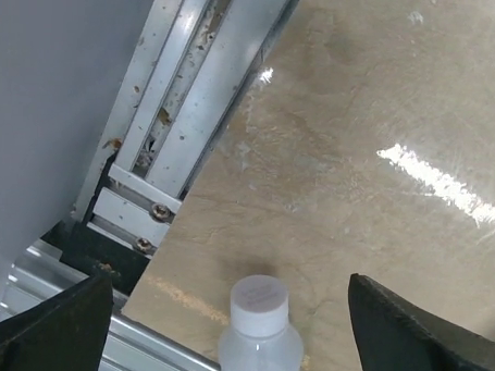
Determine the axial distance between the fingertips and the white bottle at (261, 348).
0.008m
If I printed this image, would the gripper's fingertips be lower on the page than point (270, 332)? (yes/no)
no
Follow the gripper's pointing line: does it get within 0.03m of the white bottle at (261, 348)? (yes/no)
no
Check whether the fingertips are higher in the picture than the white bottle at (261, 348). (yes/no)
yes
